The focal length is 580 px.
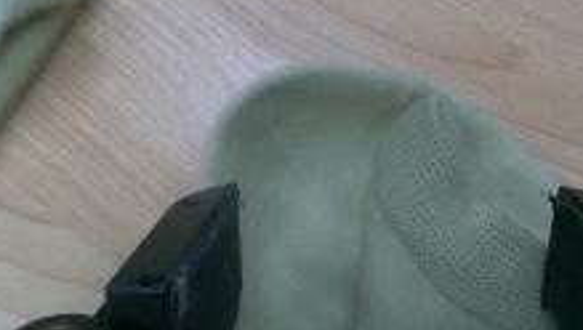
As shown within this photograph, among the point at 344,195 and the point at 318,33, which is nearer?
the point at 344,195

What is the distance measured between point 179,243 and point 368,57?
0.082 metres

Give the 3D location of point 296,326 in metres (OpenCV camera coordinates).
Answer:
(0.001, 0.028, 0.098)

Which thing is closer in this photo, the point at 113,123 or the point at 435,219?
the point at 435,219

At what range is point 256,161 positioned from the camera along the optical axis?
0.117 m

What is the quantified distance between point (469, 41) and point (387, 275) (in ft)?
0.242

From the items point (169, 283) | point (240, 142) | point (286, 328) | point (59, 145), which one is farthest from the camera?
point (59, 145)

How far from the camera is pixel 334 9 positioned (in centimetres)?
15.1

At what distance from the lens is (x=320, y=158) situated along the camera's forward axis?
117 mm

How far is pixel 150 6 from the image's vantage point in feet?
0.505

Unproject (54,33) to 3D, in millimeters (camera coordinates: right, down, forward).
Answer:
(-56, -31, 146)

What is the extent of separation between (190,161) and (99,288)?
3.4 cm

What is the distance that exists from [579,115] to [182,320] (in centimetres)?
10.9

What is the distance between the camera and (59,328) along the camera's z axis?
0.068 m

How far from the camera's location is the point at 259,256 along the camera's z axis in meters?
0.105

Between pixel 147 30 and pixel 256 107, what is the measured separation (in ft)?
0.154

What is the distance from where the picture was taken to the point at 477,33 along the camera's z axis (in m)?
0.146

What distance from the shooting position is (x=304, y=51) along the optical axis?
0.146 meters

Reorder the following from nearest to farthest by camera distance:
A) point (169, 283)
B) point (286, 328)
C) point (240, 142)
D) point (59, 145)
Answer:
1. point (169, 283)
2. point (286, 328)
3. point (240, 142)
4. point (59, 145)

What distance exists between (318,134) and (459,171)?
30 millimetres

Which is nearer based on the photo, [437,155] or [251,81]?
[437,155]

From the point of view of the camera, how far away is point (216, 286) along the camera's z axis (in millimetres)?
84

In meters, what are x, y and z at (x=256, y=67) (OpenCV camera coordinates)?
(-0.008, -0.024, 0.145)
